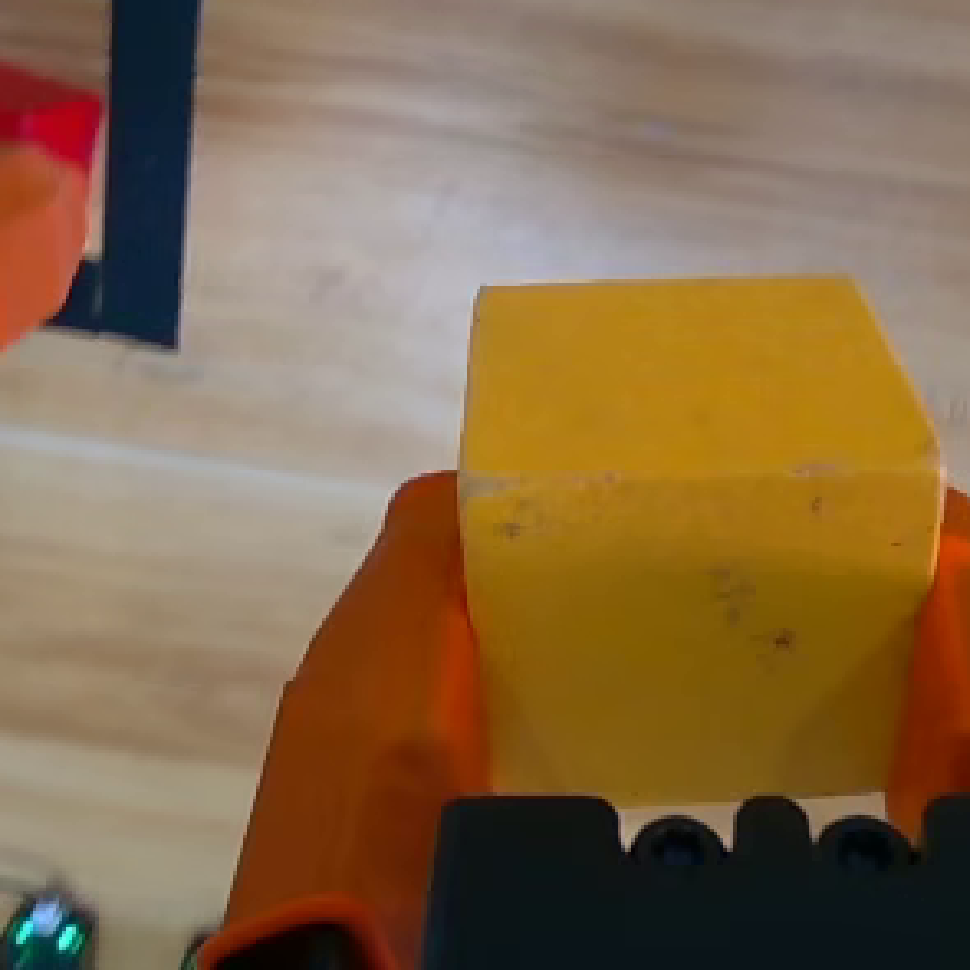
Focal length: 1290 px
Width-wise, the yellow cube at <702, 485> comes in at 0.044 meters.
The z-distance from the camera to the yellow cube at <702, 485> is 0.117 meters.
